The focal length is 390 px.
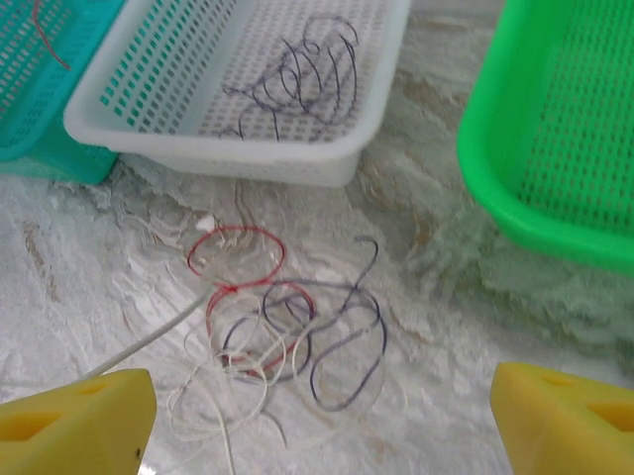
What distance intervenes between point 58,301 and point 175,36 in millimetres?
291

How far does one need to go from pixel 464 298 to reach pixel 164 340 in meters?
0.246

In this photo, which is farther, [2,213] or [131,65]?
[2,213]

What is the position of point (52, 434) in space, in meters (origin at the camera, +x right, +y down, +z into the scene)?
(-0.044, 0.032, 0.063)

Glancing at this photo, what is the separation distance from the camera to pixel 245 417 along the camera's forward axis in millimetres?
287

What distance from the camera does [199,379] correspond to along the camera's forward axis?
307 millimetres

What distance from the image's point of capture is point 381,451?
0.848ft

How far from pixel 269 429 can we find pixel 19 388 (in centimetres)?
24.0

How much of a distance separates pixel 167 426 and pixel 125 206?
0.223m

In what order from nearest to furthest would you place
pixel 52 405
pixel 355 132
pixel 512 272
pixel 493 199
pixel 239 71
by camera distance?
pixel 52 405
pixel 493 199
pixel 355 132
pixel 512 272
pixel 239 71

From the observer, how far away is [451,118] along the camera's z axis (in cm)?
35.3

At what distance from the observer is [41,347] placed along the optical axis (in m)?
0.355

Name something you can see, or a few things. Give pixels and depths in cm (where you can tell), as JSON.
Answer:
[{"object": "white basket", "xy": [219, 148], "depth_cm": 26.0}, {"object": "marble table", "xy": [475, 328], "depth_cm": 27.7}, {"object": "cables", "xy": [284, 350]}]

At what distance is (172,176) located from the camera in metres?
0.403

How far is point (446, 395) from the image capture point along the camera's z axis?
26.3 centimetres

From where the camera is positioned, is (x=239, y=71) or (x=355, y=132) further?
(x=239, y=71)

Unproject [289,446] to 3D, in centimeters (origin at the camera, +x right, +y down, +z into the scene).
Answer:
(-2.0, 14.8, 27.3)

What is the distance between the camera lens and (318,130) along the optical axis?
0.375 m
